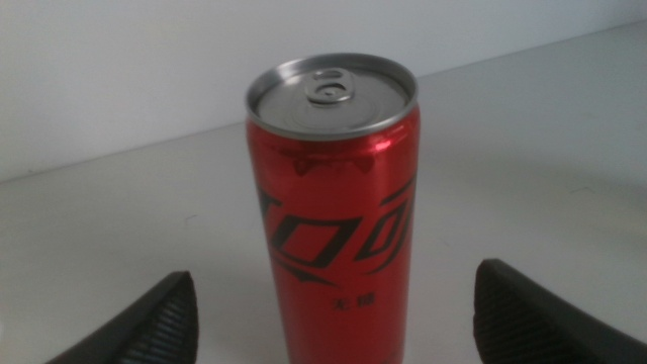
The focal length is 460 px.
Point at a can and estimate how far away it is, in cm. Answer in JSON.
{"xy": [334, 120], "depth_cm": 15.2}
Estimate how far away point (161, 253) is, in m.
0.296
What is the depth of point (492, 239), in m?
0.283
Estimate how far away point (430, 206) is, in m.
0.311
